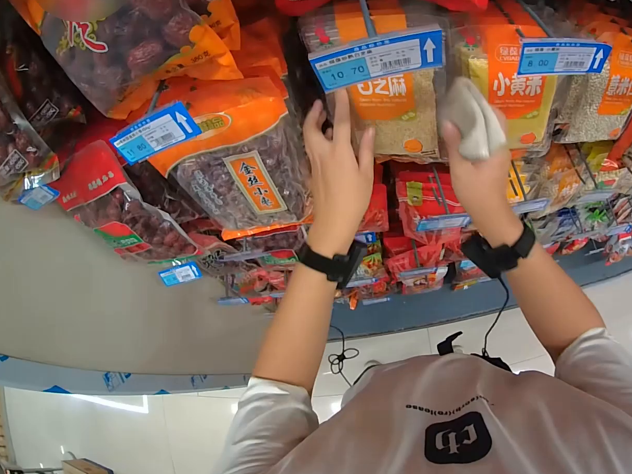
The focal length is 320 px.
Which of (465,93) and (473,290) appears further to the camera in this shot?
(473,290)

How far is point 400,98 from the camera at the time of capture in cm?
32.9

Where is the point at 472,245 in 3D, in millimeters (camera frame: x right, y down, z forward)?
(206, 11, 386)

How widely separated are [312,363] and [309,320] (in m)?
0.064

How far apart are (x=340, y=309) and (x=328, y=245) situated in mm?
1072

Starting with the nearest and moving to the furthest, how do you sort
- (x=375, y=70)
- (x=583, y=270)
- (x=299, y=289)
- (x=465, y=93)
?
(x=375, y=70) < (x=465, y=93) < (x=299, y=289) < (x=583, y=270)

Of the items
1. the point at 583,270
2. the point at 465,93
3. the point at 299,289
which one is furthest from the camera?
the point at 583,270

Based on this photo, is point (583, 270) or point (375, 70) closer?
point (375, 70)

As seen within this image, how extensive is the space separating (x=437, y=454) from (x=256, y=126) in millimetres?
378

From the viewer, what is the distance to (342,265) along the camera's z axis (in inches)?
15.55

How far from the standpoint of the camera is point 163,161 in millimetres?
396

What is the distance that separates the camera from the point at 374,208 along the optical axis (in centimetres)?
63.5

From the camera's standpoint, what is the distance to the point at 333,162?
35.8cm

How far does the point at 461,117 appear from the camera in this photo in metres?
0.309

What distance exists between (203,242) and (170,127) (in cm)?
48.4

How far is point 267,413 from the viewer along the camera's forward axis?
0.308m

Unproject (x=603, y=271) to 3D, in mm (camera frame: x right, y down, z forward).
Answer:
(1317, 165, 1023)

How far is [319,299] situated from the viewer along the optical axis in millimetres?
381

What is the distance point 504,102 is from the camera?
1.038ft

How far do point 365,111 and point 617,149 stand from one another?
49.6 centimetres

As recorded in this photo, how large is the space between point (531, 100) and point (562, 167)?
1.200 feet

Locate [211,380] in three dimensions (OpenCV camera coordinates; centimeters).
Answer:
(-31.7, 40.7, 82.3)
